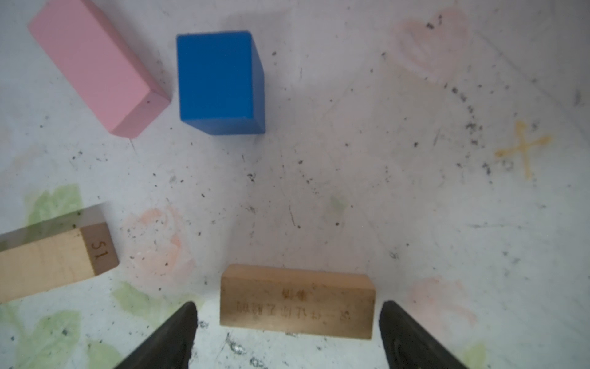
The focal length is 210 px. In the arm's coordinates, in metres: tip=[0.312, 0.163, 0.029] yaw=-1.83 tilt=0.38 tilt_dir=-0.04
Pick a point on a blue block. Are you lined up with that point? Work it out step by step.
Blue block: pixel (220, 65)
Going straight down, the gripper lands at: (288, 302)
Offset right in the picture ≈ -0.025 m
Offset up in the picture ≈ 0.097 m
Picture right, in the arm's axes = (cos(yaw), sin(yaw)) = (cos(-1.83), sin(-1.83)) = (-0.256, -0.967)
Picture up, in the arm's axes = (-sin(yaw), cos(yaw)) = (0.967, -0.256)
Move = offset right * picture right + offset up * picture up = -0.025 * (-0.256, -0.967) + 0.097 * (0.967, -0.256) = (0.100, -0.001) m
Goal = tip + move = (0.312, 0.163) + (0.100, -0.001) = (0.412, 0.162) m
Distance to move = sqrt(0.100^2 + (-0.001)^2) = 0.100 m
Lined up (within 0.02 m)? 0.100 >= 0.02, so no
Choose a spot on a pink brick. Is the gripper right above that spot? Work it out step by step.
Pink brick: pixel (72, 29)
Going straight down, the gripper lands at: (288, 302)
Offset right in the picture ≈ -0.101 m
Offset up in the picture ≈ 0.122 m
Picture right, in the arm's axes = (cos(yaw), sin(yaw)) = (cos(-1.83), sin(-1.83)) = (-0.256, -0.967)
Picture up, in the arm's axes = (-sin(yaw), cos(yaw)) = (0.967, -0.256)
Move = offset right * picture right + offset up * picture up = -0.101 * (-0.256, -0.967) + 0.122 * (0.967, -0.256) = (0.144, 0.066) m
Goal = tip + move = (0.312, 0.163) + (0.144, 0.066) = (0.456, 0.229) m
Distance to move = sqrt(0.144^2 + 0.066^2) = 0.158 m
Lined up (within 0.02 m)? 0.158 >= 0.02, so no
